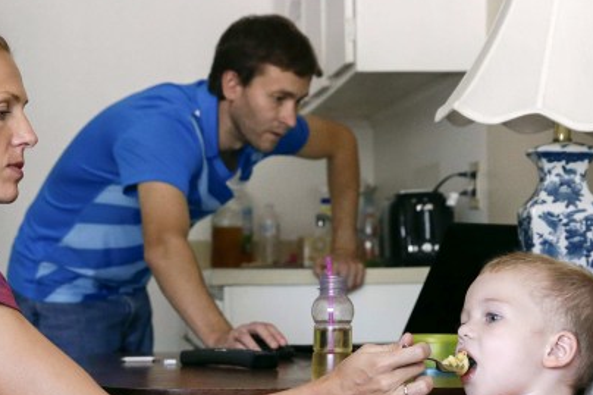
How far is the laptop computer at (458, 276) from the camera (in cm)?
213.1
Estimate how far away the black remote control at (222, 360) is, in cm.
197.7
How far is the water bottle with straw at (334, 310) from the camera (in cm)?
197.2
